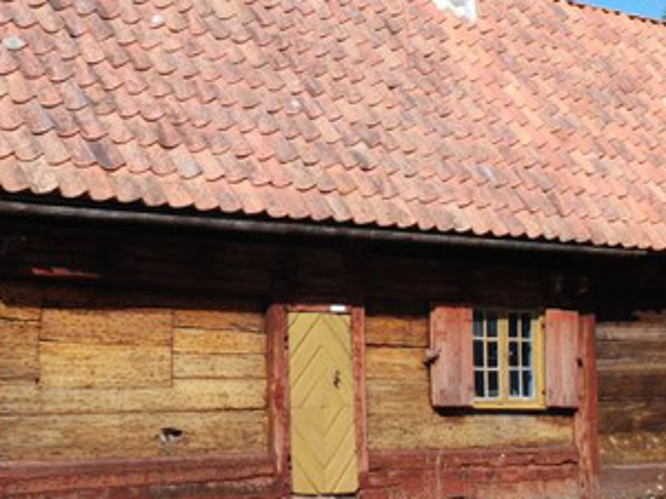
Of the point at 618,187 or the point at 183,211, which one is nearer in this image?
the point at 183,211

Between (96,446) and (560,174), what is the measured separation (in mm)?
6503

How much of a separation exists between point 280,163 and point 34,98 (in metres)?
2.46

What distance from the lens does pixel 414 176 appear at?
15791mm

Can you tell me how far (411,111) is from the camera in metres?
16.8

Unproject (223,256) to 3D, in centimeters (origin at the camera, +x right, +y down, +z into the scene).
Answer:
(-95, 6, 1430)

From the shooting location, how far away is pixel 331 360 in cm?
1504

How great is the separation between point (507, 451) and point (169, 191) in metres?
5.20

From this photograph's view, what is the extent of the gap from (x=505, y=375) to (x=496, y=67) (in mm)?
4003

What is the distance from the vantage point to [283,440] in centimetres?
1460

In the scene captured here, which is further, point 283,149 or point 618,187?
point 618,187

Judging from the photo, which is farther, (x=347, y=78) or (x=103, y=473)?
(x=347, y=78)

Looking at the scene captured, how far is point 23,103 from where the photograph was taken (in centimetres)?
1302

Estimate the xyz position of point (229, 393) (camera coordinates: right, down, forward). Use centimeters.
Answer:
(-90, 125, 1432)

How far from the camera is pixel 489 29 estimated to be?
19623mm

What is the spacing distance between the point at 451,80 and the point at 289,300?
4262 mm

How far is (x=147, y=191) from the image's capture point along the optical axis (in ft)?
43.0

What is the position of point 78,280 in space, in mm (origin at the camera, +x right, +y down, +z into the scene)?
(-2045, 250, 13217)

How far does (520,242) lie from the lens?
16109 mm

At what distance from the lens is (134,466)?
13558 millimetres

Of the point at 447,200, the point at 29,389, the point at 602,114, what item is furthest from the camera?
the point at 602,114

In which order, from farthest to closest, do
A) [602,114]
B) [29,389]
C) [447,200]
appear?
[602,114], [447,200], [29,389]

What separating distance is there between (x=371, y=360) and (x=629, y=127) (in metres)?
5.78
